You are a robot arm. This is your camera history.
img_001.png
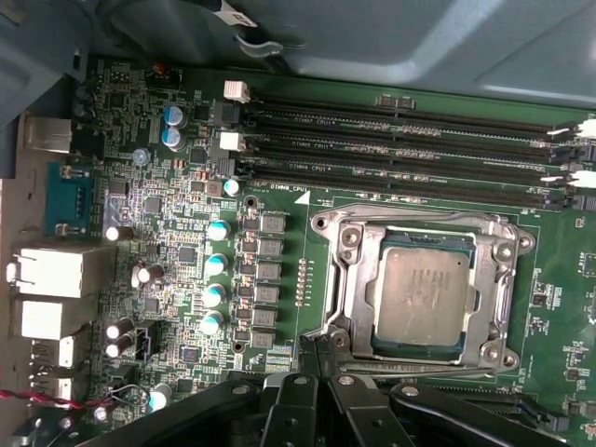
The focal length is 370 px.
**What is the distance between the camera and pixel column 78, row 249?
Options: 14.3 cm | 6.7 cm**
14.3 cm

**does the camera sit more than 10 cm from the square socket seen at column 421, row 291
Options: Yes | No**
Yes

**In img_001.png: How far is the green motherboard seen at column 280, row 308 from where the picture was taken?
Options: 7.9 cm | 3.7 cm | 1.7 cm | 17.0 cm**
17.0 cm

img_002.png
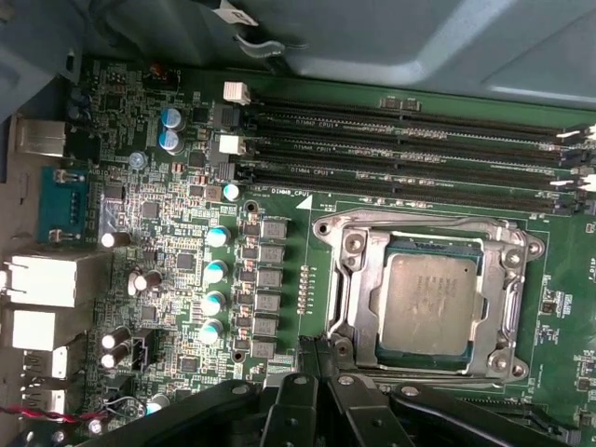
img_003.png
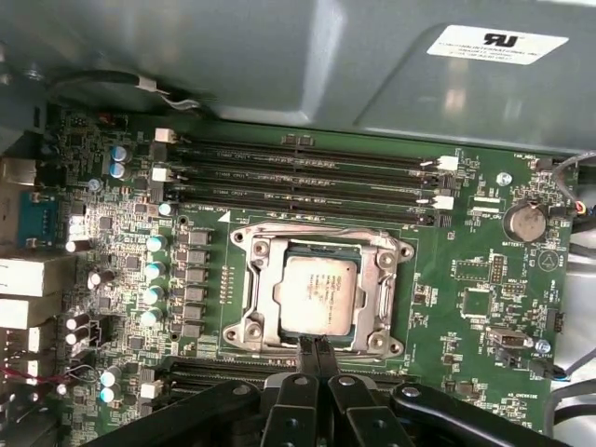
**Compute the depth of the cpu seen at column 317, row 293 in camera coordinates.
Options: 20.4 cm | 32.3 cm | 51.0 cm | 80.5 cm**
20.4 cm

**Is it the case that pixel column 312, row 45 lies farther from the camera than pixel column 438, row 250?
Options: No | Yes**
No

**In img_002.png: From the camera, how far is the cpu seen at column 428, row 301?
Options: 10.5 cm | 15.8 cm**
15.8 cm

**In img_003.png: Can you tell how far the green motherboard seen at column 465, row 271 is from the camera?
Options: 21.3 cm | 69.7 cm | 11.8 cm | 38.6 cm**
21.3 cm

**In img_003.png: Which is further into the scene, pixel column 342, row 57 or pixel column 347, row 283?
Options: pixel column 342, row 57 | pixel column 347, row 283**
pixel column 347, row 283

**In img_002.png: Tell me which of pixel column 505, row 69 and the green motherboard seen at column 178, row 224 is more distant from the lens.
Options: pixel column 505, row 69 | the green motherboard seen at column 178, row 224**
the green motherboard seen at column 178, row 224

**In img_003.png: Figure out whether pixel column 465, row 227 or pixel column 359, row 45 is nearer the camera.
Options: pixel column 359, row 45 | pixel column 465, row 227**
pixel column 359, row 45

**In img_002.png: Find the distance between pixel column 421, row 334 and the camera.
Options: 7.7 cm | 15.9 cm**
15.9 cm

